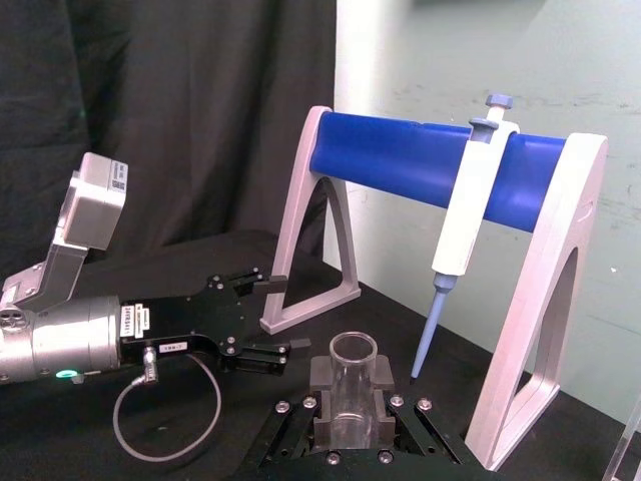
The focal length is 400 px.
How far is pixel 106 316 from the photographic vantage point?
0.956ft

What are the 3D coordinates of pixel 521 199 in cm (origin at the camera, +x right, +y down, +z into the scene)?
(15.1, -3.1, 29.3)

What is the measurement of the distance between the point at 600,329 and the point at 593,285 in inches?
3.09

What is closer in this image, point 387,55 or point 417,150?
point 417,150

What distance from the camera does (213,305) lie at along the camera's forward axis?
13.34 inches

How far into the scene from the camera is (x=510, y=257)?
736 mm

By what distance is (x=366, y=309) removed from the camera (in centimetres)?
57.0

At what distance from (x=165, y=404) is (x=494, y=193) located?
14.20 inches

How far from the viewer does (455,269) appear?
30.3 cm

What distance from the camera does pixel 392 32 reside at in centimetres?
81.3

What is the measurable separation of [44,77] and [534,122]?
771 mm

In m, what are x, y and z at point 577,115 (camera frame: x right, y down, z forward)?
(0.397, -0.193, 0.600)

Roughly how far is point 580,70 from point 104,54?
735 millimetres

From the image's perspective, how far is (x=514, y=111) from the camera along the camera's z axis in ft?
2.192

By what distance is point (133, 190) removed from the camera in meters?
0.709

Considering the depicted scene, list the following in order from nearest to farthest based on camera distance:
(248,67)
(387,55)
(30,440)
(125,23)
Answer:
(30,440) → (125,23) → (248,67) → (387,55)

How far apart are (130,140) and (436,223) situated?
61.8cm

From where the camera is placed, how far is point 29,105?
1.915ft

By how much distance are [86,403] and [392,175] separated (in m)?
0.374

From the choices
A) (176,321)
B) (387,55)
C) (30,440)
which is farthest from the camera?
(387,55)

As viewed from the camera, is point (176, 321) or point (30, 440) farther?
point (30, 440)

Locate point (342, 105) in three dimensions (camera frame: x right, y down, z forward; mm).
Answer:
(51, -304, 884)

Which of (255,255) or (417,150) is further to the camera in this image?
(255,255)
